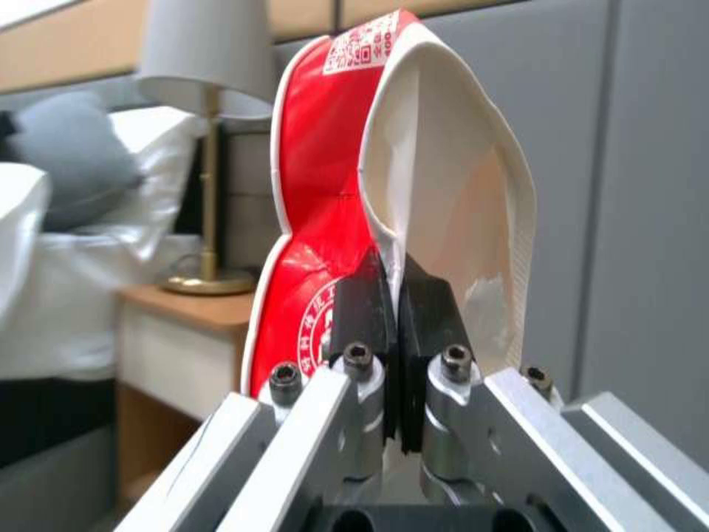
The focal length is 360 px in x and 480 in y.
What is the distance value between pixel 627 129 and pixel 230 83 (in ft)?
2.53

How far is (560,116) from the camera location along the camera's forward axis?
636 millimetres

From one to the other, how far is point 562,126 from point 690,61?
7.00 inches

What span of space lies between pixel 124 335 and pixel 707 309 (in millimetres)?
1109

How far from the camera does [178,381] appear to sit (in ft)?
2.34

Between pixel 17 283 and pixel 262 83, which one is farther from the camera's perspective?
pixel 262 83

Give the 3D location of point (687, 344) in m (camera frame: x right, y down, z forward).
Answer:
(0.552, 0.097, 0.587)

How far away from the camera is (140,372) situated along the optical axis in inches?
30.69

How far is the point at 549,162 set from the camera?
0.65 m

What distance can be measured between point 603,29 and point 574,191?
202 millimetres

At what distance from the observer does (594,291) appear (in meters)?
0.64

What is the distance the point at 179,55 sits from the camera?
752 millimetres

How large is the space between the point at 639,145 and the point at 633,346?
261 mm

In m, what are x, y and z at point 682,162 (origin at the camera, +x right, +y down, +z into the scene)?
(0.519, -0.125, 0.562)

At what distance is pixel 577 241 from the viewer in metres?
0.65

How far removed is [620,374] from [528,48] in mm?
474

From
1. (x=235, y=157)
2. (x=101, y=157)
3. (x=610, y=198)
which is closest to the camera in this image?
(x=610, y=198)

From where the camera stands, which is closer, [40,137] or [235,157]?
[40,137]

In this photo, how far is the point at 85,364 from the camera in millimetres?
786

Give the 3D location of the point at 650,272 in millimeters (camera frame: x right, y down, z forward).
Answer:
(500, 7, 599)

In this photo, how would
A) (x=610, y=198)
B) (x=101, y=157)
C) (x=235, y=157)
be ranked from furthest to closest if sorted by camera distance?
(x=235, y=157) → (x=101, y=157) → (x=610, y=198)

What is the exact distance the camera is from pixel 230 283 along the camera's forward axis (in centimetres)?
85.0
